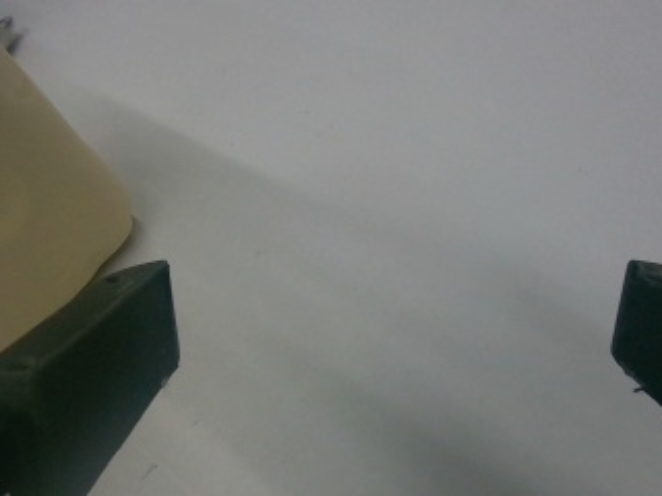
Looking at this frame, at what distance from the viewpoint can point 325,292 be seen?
16.7 centimetres

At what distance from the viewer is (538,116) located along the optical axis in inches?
7.69

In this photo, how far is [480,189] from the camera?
0.180 m

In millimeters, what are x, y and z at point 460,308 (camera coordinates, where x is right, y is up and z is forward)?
(45, -21, 155)

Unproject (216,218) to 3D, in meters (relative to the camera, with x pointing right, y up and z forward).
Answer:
(-0.049, 0.013, 0.196)

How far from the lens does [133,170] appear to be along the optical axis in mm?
221

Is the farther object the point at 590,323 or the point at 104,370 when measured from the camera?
the point at 590,323

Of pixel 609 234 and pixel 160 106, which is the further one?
pixel 160 106

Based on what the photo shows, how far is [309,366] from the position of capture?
0.154m

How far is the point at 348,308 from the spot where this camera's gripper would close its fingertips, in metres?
0.053

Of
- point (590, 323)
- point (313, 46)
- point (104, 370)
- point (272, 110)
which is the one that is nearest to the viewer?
point (104, 370)

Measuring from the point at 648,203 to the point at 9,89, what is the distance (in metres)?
0.218

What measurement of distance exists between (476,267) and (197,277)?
108 mm

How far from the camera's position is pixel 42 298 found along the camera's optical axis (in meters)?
0.169

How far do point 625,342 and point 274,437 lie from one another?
10.4 centimetres

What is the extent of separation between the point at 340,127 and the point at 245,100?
57 millimetres

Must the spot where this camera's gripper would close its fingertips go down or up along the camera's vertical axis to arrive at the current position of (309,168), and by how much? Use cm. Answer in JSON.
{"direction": "up", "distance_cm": 4.2}

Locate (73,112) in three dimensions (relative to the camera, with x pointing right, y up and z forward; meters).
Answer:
(-0.143, 0.075, 0.255)

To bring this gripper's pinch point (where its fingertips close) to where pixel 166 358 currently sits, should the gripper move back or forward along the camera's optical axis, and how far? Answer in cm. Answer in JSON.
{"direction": "back", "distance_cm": 2.4}

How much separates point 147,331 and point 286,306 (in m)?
0.088

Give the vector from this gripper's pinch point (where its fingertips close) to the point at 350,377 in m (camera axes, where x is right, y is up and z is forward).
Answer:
(-0.007, -0.037, 0.037)

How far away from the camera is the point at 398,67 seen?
0.229 m

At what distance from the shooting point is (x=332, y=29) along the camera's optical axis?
0.257 meters

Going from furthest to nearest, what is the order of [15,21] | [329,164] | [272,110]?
[15,21] > [272,110] > [329,164]

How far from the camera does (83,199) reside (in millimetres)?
170

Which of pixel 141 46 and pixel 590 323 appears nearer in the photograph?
pixel 590 323
